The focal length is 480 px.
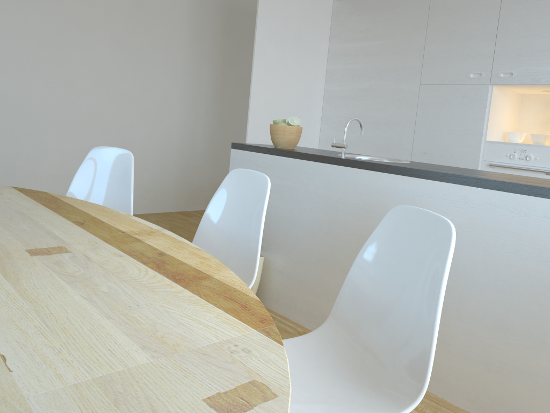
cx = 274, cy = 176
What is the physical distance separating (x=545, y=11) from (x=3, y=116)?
442cm

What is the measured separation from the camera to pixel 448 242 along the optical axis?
113 cm

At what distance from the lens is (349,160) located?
2.39 m

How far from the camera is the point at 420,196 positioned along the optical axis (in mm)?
2093

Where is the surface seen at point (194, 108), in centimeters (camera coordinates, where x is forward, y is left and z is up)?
(547, 92, 78)

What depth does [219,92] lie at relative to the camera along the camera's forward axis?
5672mm

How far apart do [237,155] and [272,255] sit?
691 millimetres

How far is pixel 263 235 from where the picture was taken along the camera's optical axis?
9.42 feet

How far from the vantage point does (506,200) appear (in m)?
1.83

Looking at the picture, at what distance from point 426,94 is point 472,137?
1.81 feet

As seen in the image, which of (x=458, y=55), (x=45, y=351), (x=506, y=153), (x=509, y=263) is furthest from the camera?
(x=458, y=55)

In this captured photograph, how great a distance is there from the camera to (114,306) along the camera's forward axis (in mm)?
870

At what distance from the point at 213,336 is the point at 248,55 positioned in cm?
539

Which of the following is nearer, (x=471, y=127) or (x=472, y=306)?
(x=472, y=306)

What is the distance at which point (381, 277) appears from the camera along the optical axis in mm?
1316

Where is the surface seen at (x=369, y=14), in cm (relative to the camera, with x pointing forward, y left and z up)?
(448, -89, 152)

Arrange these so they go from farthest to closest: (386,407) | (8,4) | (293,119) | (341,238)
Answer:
(8,4) > (293,119) > (341,238) > (386,407)

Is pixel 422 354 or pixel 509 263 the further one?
pixel 509 263

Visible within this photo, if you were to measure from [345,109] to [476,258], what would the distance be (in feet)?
9.71

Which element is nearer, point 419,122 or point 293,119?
point 293,119

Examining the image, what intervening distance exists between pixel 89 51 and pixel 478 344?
4.19m

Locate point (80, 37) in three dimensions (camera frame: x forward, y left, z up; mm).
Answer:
(4516, 1850, 1320)

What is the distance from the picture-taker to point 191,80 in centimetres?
539
